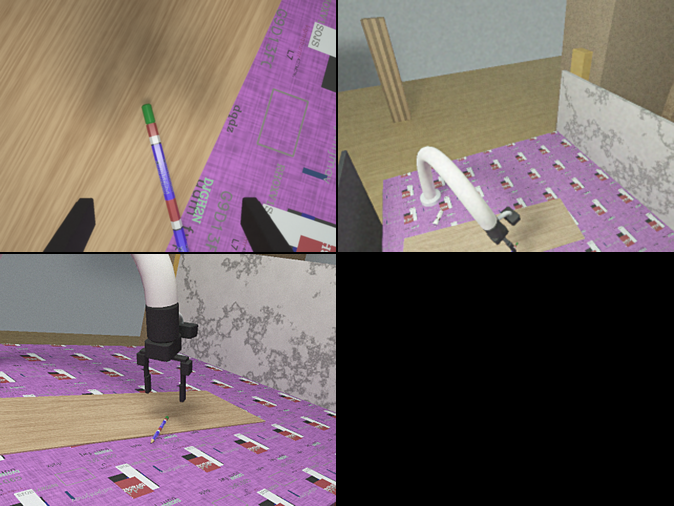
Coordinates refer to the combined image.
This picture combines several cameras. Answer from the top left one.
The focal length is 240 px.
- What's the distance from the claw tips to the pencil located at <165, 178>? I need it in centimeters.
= 5.9
